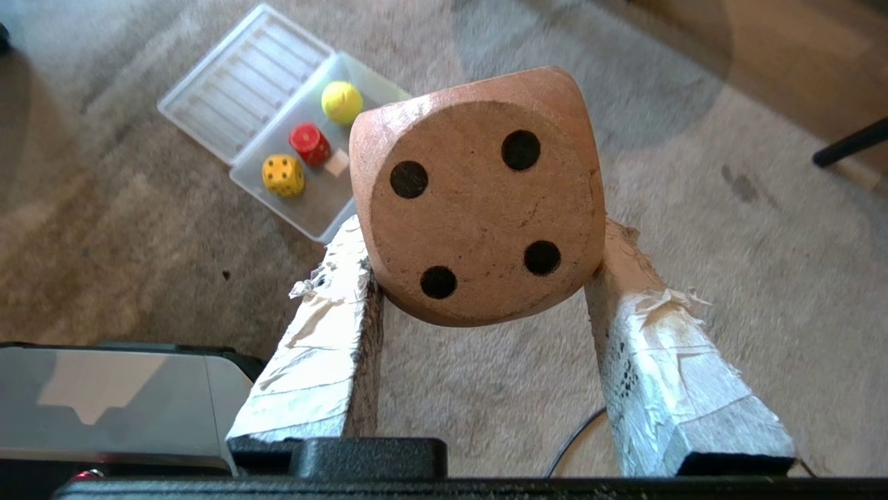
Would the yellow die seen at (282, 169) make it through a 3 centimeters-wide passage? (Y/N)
N
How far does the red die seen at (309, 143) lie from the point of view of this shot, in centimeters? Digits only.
70.8
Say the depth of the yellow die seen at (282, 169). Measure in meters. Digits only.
0.693
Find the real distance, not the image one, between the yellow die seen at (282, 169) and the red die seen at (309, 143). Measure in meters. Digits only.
0.060
